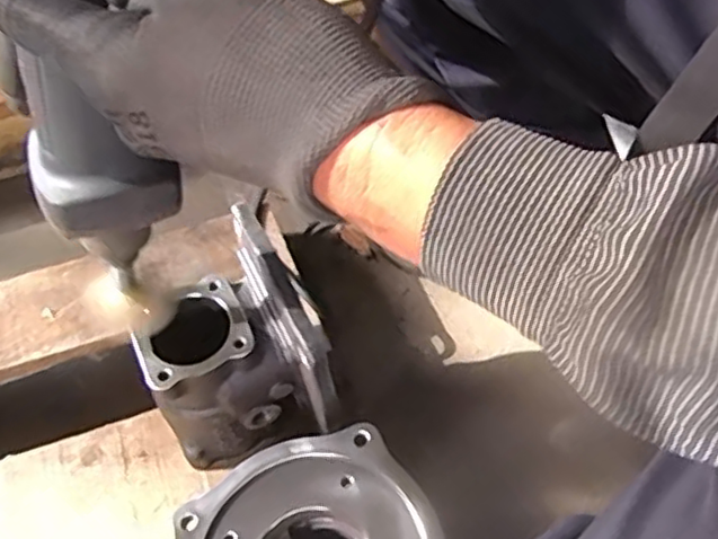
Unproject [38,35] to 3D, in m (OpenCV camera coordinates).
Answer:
(-0.107, -0.078, 0.245)

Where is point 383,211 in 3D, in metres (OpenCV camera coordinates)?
(0.008, -0.018, 0.221)

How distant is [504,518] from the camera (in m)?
0.65

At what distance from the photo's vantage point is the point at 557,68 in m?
0.54

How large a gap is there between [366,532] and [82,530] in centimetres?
22.8

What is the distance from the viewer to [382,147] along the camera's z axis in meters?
0.21

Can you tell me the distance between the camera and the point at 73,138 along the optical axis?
325 mm

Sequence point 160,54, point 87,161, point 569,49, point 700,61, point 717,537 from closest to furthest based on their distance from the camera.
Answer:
point 717,537 < point 160,54 < point 87,161 < point 700,61 < point 569,49

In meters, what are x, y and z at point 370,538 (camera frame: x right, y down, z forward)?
(0.006, 0.153, 0.418)

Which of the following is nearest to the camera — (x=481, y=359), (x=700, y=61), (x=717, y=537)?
(x=717, y=537)

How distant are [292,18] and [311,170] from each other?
1.80 inches

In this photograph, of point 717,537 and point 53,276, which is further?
point 53,276

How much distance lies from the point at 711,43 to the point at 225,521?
15.82 inches

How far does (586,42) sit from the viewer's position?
0.54 meters

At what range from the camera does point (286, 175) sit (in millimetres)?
230

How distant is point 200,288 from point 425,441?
30.2 centimetres

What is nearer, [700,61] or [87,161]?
[87,161]

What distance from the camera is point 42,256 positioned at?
79.9cm

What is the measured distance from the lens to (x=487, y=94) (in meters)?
0.55

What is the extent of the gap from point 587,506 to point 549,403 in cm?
9.8

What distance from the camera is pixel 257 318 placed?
1.576 feet

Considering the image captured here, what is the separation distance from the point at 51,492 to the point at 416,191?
444mm
